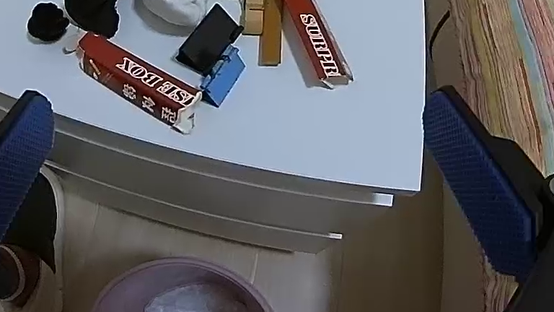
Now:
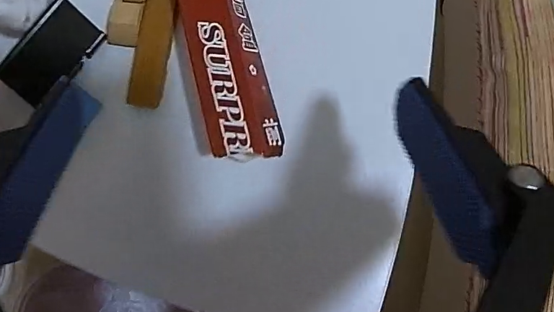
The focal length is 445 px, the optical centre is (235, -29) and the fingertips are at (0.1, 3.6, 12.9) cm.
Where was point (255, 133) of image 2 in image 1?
[340, 66]
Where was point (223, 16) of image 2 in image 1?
[313, 12]
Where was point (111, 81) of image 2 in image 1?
[247, 53]
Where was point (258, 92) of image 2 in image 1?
[336, 48]
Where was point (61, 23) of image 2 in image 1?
[216, 21]
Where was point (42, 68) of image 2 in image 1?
[207, 48]
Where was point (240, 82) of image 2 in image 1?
[328, 42]
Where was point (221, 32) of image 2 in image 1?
[313, 19]
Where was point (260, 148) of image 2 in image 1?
[343, 72]
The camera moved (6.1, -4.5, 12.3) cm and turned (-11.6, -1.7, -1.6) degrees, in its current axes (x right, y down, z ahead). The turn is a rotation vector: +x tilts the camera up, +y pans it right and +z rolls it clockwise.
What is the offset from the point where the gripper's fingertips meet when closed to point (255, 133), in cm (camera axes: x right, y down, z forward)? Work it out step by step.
Same point in image 1: (340, 66)
Lens distortion: small
Without the rotation = (340, 66) rotated by (11.6, 1.7, 1.6) degrees = (350, -22)
Disparity in y = -22 − 133 = -155 px
Pixels from centre = -22 − (-29) = 7 px
Depth = (focal length × move down − pixels from centre × move ahead) ÷ disparity = (445 × (-4.5) − 7 × 12.3) ÷ (-155) = (-2002.5 − 86.1) ÷ (-155) = -2088.6 ÷ (-155) = 13.5 cm
Right of the camera ≈ 0.6 cm
Down from the camera ≈ 5.2 cm
From the fingertips = (right, down, depth) − fingertips = (0.6, 5.2, 13.5) − (0.1, 3.6, 12.9) = (0.5, 1.6, 0.6) cm
If I closed now, would that point be between the fingertips? maybe
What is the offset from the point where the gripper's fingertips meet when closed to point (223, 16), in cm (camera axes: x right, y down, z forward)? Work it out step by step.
Same point in image 1: (313, 12)
Lens distortion: small
Without the rotation = (313, 12) rotated by (11.6, 1.7, 1.6) degrees = (327, -76)
Disparity in x = 327 − 223 = 104 px
Pixels from centre = 327 − 235 = 92 px
Depth = (focal length × move right − pixels from centre × move ahead) ÷ disparity = (445 × 6.1 − 92 × 12.3) ÷ 104 = (2714.5 − 1131.6) ÷ 104 = 1582.9 ÷ 104 = 15.2 cm
Right of the camera = (x − centre x) × depth ÷ focal length = (223 − 235) × 15.2 ÷ 445 = -0.4 cm
Down from the camera = (y − centre y) × depth ÷ focal length = (16 − (-29)) × 15.2 ÷ 445 = 1.5 cm
From the fingertips = (right, down, depth) − fingertips = (-0.4, 1.5, 15.2) − (0.1, 3.6, 12.9) = (-0.5, -2.1, 2.3) cm
If I closed now, would that point be between the fingertips? no
